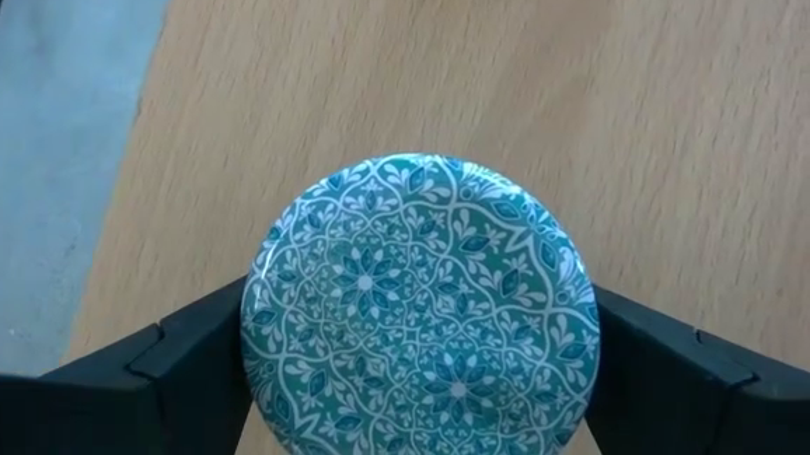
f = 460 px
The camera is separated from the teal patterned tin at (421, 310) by 0.077 m.
